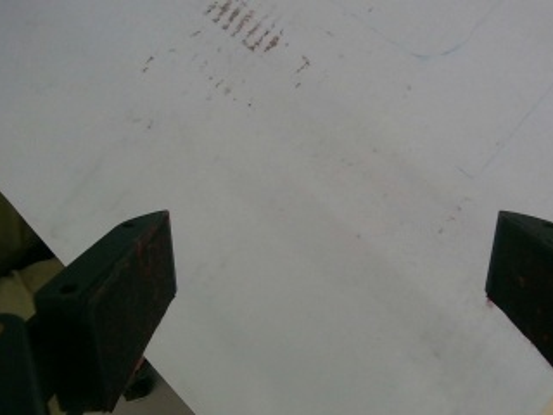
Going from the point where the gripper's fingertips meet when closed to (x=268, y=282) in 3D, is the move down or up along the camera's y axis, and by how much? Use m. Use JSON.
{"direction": "down", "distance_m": 0.053}

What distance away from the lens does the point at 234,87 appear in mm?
342

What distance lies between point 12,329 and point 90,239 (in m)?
0.288

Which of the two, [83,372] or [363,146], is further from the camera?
[363,146]

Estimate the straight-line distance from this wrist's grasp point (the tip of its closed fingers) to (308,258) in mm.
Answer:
190

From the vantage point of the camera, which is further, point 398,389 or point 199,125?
point 199,125

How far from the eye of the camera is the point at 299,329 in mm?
286

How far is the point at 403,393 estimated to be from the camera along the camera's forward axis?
0.871 feet

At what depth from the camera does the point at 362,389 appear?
0.270 metres

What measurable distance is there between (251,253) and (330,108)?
0.466 ft

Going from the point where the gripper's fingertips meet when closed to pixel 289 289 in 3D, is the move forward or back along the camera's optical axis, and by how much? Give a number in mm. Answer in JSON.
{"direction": "forward", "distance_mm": 183}

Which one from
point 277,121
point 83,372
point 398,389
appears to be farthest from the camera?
point 277,121

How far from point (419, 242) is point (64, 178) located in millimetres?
310

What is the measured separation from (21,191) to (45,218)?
0.038 m

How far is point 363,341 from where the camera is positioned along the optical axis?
278 mm

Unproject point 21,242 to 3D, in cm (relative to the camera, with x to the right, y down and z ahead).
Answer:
(-33.9, 4.7, 51.5)

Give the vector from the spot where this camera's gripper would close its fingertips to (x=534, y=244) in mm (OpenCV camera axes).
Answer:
(42, 2, -32)

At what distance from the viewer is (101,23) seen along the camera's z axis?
0.377m

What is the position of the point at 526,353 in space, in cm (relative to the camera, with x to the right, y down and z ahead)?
(18.0, 10.5, 26.0)

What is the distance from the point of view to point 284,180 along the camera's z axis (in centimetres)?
31.6

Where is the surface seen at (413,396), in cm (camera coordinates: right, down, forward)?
(9.9, 13.6, 26.4)

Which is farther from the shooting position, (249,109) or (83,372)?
(249,109)

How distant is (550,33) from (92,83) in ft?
1.366

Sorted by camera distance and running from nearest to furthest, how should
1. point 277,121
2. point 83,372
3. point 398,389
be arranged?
point 83,372
point 398,389
point 277,121

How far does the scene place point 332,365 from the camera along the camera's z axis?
277 millimetres

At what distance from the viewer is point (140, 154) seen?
33.9 cm

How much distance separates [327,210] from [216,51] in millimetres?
184
